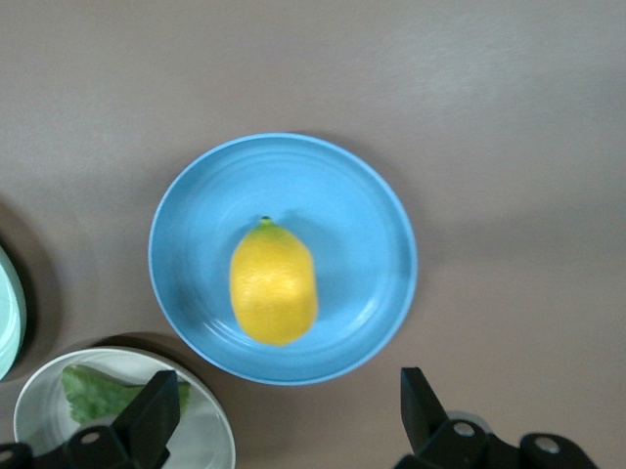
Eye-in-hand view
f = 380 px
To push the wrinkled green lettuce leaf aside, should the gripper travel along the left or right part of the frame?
Left

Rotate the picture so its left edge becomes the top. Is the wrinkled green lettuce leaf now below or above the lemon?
Above

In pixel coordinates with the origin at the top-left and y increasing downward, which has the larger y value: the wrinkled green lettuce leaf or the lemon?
The wrinkled green lettuce leaf

